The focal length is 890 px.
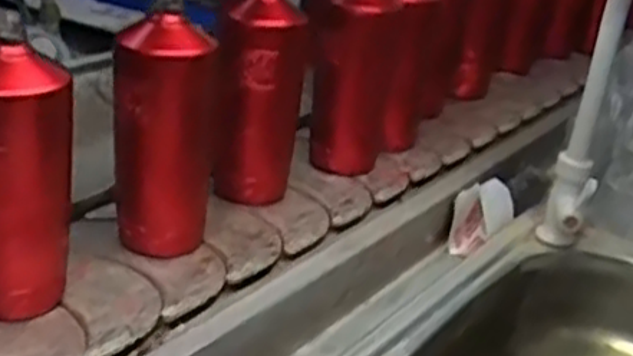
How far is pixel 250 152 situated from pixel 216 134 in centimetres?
3.7

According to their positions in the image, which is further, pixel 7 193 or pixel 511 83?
pixel 511 83

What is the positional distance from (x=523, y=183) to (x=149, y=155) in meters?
0.479

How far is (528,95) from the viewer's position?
4.412 feet

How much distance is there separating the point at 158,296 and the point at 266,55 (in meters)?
0.243

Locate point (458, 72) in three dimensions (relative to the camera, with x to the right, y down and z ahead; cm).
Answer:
(18.8, -13.9, 119.6)

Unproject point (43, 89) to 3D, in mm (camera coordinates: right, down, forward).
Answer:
(-181, -58, 598)

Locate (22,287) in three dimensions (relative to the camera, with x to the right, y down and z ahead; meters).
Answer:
(-0.213, 0.079, 0.643)

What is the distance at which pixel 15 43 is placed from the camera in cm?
59.8

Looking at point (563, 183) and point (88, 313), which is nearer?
point (88, 313)

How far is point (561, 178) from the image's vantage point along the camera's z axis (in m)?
0.909

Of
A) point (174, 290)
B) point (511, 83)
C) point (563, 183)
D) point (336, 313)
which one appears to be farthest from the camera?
point (511, 83)

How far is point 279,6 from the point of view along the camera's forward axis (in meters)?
0.826

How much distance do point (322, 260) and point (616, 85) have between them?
514mm

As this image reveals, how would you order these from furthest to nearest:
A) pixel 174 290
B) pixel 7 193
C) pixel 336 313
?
pixel 336 313, pixel 174 290, pixel 7 193

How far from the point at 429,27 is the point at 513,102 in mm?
287

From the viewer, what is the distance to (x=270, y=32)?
79.8 centimetres

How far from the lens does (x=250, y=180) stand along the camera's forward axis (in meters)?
0.867

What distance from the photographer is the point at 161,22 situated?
27.99 inches

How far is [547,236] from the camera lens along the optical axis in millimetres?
934

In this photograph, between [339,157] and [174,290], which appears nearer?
[174,290]

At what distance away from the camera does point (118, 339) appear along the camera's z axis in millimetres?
629

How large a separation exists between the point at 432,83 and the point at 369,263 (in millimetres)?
455
